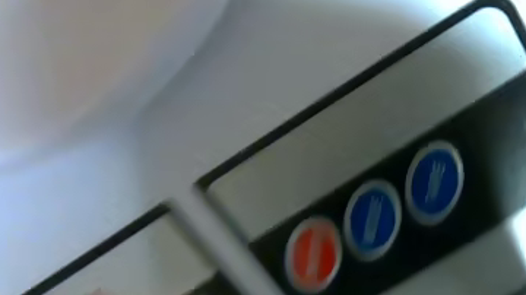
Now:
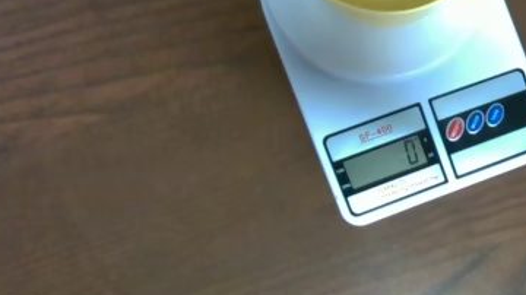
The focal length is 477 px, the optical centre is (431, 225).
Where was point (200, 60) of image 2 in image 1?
out of view
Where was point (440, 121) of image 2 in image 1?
[259, 243]
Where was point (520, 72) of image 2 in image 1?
[500, 8]
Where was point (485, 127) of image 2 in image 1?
[411, 229]
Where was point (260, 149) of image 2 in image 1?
out of view
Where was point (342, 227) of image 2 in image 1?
out of view
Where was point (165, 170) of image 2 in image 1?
out of view
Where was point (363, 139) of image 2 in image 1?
out of view
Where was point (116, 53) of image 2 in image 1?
out of view
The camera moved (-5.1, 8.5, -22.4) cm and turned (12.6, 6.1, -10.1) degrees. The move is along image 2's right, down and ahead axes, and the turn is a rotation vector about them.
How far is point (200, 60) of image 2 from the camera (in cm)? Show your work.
Same point in image 1: out of view, so can't triangulate
Estimated depth ≈ 31.7 cm
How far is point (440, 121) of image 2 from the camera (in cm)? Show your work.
Same point in image 1: (259, 243)
Lens distortion: small
Corrected for the turn = (259, 243) rotated by (-12.6, -6.1, 10.1) degrees = (183, 316)
Disparity in x = 183 - 440 = -257 px
Pixels from centre = 183 - 431 = -248 px
Depth = (focal length × move right - pixels from centre × move ahead) / disparity = (477 × (-5.1) - (-248) × (-22.4)) / (-257) = (-2432.7 - 5555.2) / (-257) = -7987.9 / (-257) = 31.1 cm
